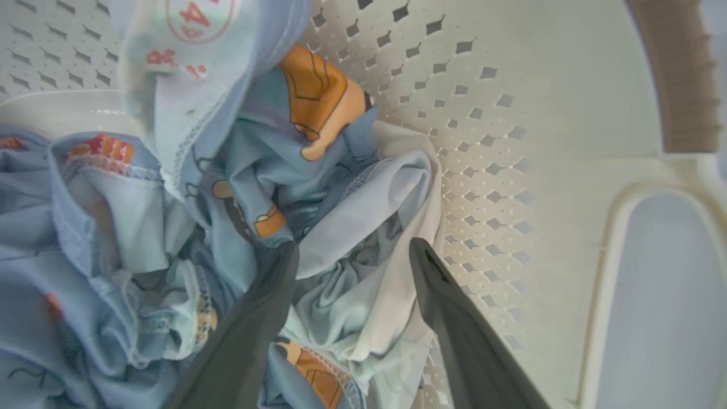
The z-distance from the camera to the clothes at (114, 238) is 9.1 cm.
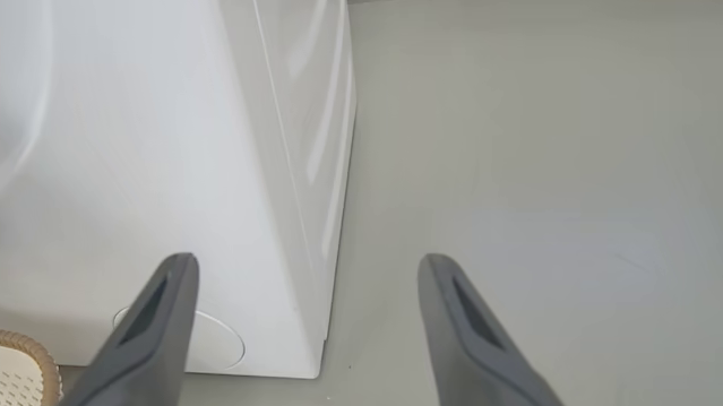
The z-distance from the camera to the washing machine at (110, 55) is 23.8 cm.
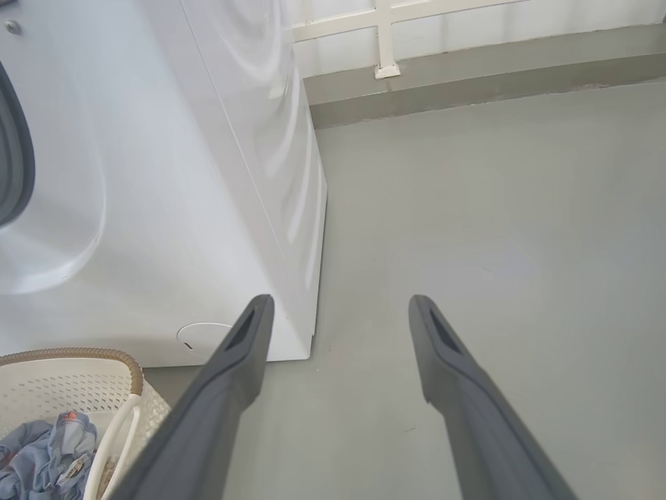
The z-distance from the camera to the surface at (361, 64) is 100.5 cm.
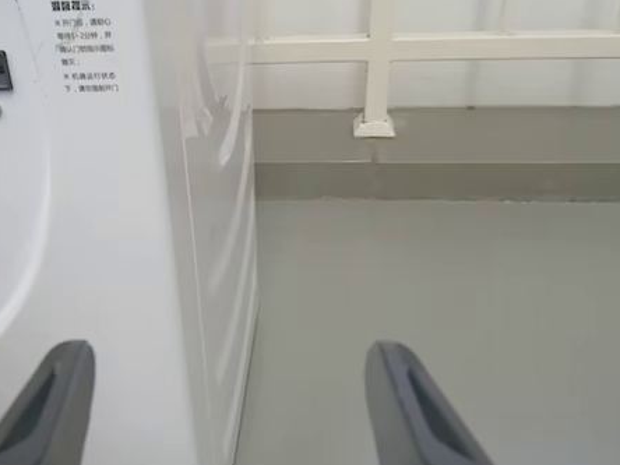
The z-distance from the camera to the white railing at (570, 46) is 113.5 cm.
